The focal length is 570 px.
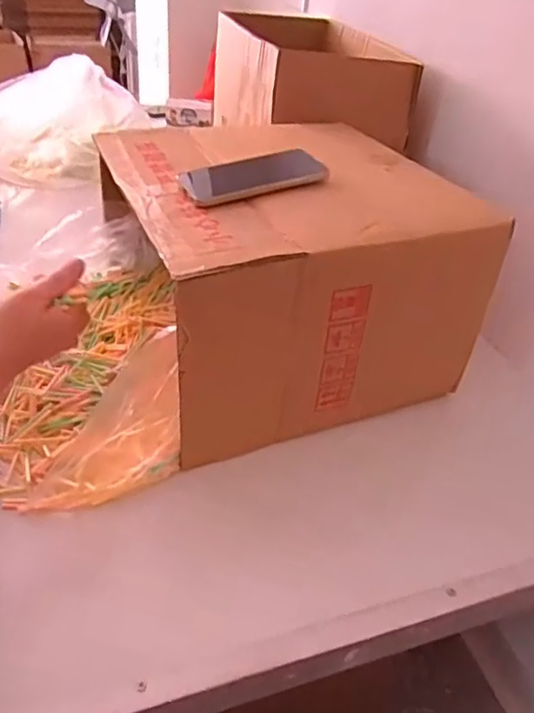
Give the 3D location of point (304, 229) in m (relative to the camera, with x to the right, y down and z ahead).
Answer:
(0.038, -0.126, 0.570)

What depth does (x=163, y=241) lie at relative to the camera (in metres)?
0.528

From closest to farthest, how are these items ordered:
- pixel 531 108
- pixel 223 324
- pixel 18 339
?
pixel 18 339
pixel 223 324
pixel 531 108

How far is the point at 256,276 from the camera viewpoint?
0.528 m

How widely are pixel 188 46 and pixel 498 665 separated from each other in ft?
5.948

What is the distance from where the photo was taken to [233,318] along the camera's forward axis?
0.546 m

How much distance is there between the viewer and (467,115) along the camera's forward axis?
2.960ft

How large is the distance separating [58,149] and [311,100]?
0.635 meters

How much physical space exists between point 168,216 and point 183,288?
124 millimetres

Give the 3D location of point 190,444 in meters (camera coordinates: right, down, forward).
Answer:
(-0.083, 0.096, 0.627)

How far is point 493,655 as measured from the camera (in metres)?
1.014

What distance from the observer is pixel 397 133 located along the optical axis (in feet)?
3.033

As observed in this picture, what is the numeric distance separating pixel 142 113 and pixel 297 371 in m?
1.132

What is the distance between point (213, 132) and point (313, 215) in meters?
0.287

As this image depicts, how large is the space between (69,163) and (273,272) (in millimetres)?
922

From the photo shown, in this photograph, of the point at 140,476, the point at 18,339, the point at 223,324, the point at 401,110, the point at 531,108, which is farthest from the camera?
the point at 401,110

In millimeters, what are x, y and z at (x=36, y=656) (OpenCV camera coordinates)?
(-212, 276, 530)

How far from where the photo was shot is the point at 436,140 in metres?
0.957

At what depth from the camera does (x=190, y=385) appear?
0.573 metres

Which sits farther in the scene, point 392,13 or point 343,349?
point 392,13

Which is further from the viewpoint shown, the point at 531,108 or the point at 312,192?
the point at 531,108

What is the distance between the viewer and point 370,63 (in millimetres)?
863

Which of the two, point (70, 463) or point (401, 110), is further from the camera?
point (401, 110)
